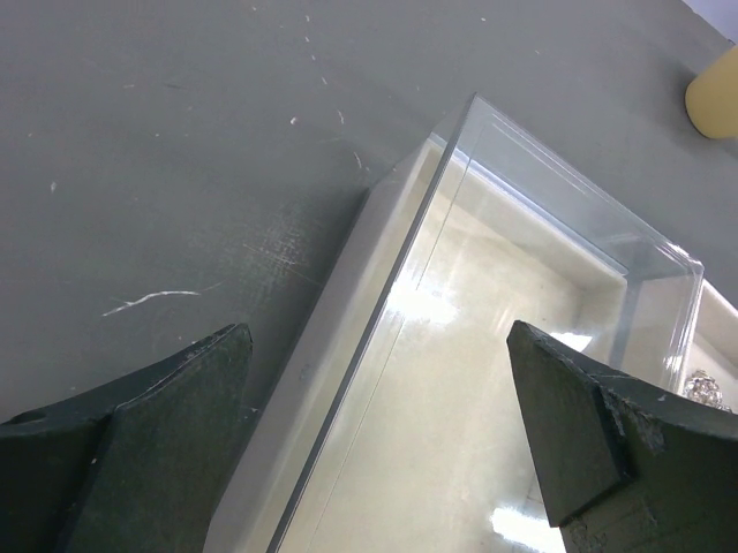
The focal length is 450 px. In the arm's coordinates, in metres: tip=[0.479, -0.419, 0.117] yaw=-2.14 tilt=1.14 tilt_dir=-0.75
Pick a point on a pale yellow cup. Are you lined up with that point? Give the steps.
Pale yellow cup: pixel (710, 100)
Where the gripper would land if lowered vertically: (346, 344)
Offset right in the image ≈ 0.336 m
Offset up in the image ≈ 0.221 m
Image right, in the arm's axes = (cos(yaw), sin(yaw)) = (cos(-2.14), sin(-2.14)) = (-0.539, -0.842)
Image up, in the arm's axes = (-sin(yaw), cos(yaw)) = (0.842, -0.539)
Move = offset right · image right + offset up · image up = 0.336 · (-0.539, -0.842) + 0.221 · (0.842, -0.539) = (0.005, -0.402) m
Target = tip + move = (0.479, -0.419) + (0.005, -0.402) = (0.484, -0.821) m
Length of the move = √(0.005² + (-0.402)²) = 0.402 m
Lined up (within 0.02 m)? 0.402 ≥ 0.02, so no
